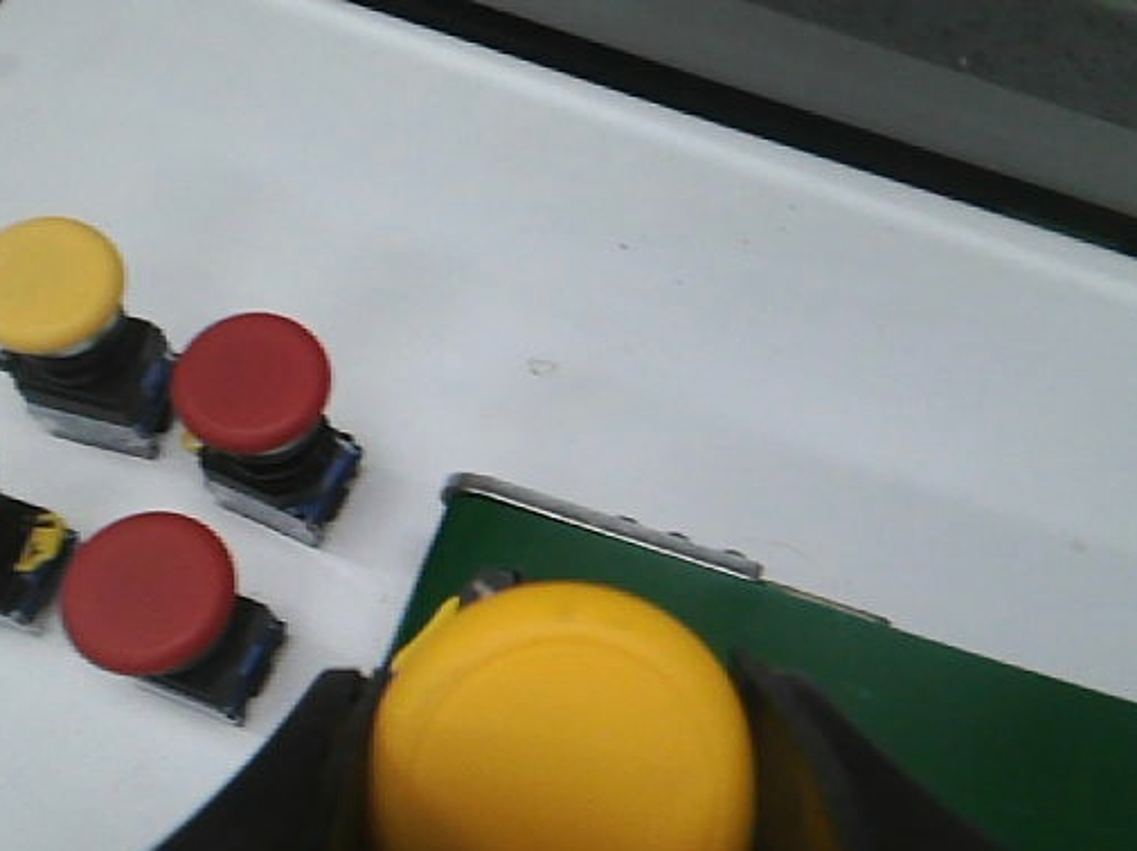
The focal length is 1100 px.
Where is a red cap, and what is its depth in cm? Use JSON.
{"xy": [149, 595], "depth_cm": 24.7}
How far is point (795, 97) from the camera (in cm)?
39.6
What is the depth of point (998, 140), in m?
0.380
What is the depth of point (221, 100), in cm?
39.2
